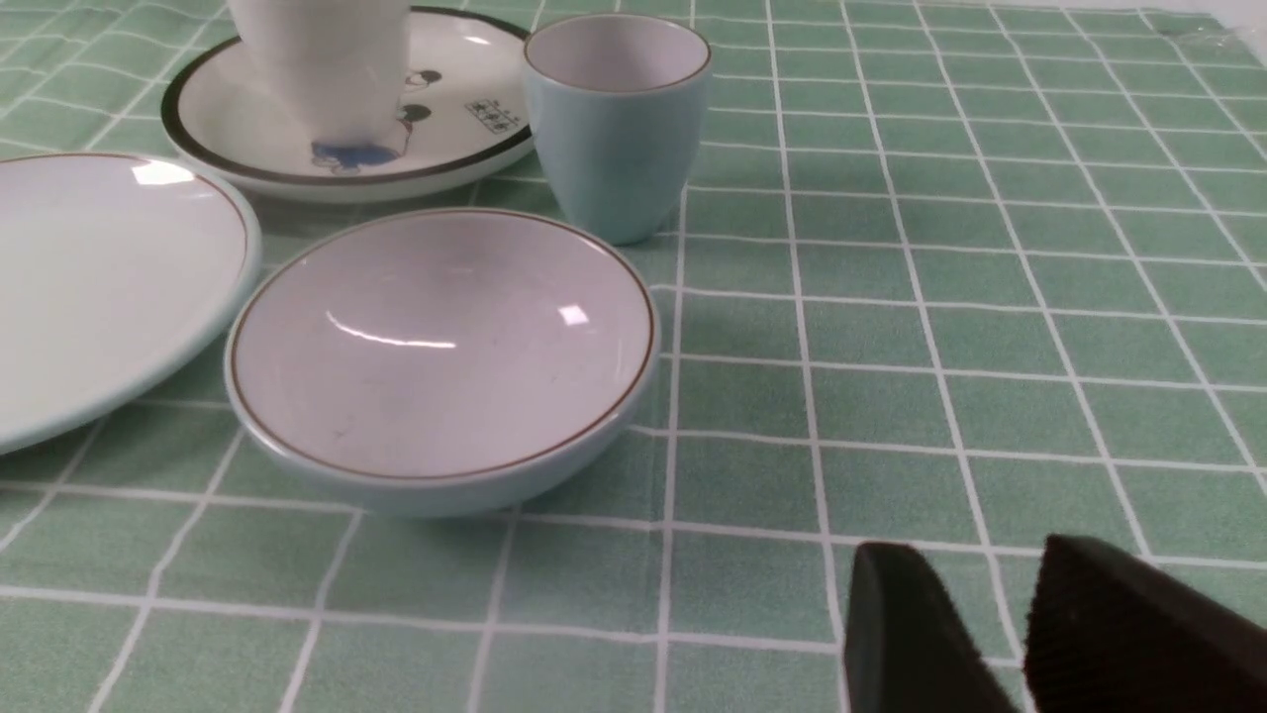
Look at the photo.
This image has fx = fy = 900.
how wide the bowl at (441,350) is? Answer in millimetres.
Approximately 126 mm.
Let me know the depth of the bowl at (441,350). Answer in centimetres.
Approximately 33 cm.
